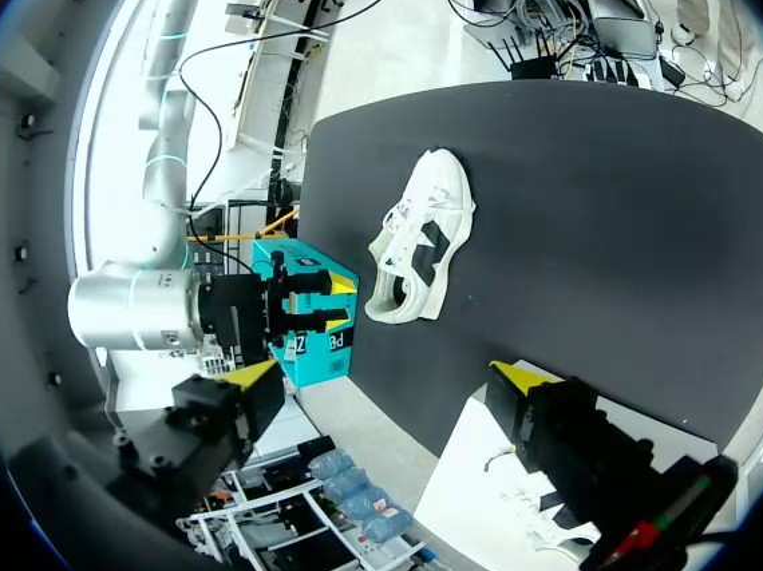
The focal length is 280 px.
Physically, the sneaker at <430, 223> is about 27.5 centimeters in length.
Depth-wise, of the sneaker at <430, 223> and the teal box at <313, 357>, the nearer is the sneaker.
